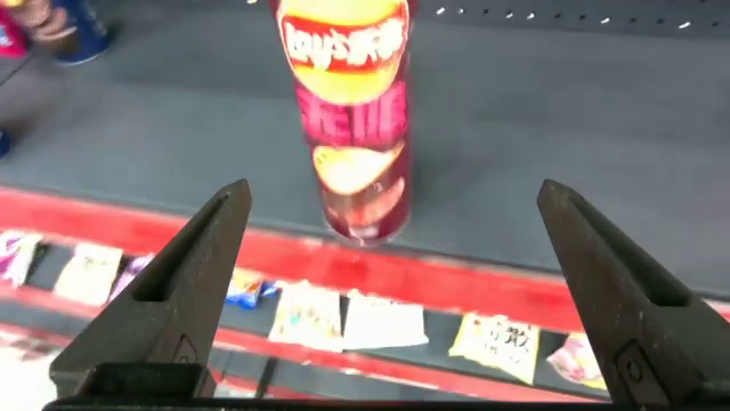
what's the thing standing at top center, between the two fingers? a dark red Lay's chip canister
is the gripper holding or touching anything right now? no, the fingers are open and empty
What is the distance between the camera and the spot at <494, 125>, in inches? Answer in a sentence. The depth of the spot at <494, 125> is 12.8in.
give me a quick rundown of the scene Looks like a store-style shelving unit with dark grey shelves and red front edges. A tall printed canister stands on the upper shelf, with part of a blue item at the top left. Small colorful packets are laid out on a lower level, and two black gripper fingers reach in from the bottom.
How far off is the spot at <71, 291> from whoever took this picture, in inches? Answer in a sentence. From where the picture was taken, the spot at <71, 291> is about 27.6in away.
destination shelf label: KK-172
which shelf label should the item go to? KK-172
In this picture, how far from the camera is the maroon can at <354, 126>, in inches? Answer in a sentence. Relative to the camera, the maroon can at <354, 126> sits at a depth of 6.9in.
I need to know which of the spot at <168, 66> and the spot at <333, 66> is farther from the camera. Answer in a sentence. Seen from the camera, of the spot at <168, 66> and the spot at <333, 66> the further one is the spot at <168, 66>.
